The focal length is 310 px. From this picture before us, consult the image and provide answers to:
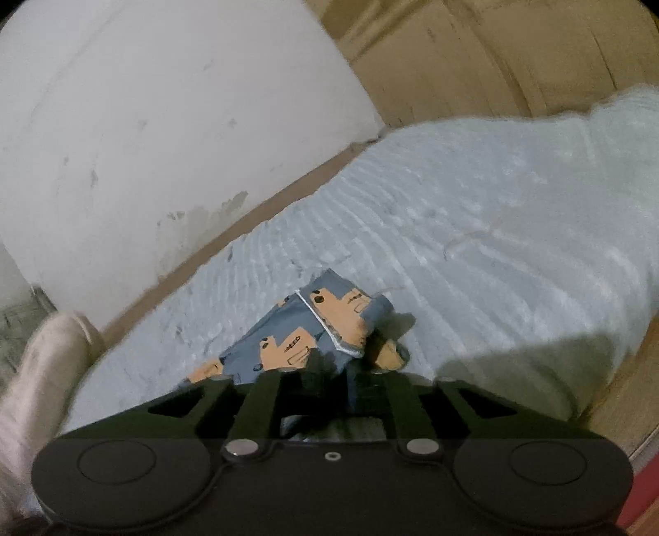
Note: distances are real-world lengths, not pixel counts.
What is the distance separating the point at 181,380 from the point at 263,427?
26.5 centimetres

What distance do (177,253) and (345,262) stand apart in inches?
58.37

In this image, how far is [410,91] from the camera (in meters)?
0.889

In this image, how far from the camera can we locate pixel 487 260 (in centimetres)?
16.0

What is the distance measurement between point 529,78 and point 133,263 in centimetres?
183.9

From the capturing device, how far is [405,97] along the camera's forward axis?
96.0cm

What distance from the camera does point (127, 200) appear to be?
1301mm

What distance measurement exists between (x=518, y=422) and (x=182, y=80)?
1.648 m

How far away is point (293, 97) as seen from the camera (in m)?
1.245

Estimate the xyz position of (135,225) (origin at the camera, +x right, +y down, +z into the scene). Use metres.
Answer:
(-1.055, -0.304, 1.364)

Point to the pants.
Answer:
[313,330]

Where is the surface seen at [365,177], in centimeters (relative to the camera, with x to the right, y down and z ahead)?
(4.8, -16.2, 45.1)

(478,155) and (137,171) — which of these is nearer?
(478,155)

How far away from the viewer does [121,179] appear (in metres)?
1.247

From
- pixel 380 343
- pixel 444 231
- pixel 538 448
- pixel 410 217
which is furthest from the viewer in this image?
pixel 410 217

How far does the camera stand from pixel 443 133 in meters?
0.402

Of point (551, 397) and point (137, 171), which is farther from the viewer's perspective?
point (137, 171)

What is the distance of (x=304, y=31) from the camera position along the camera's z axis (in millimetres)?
1095
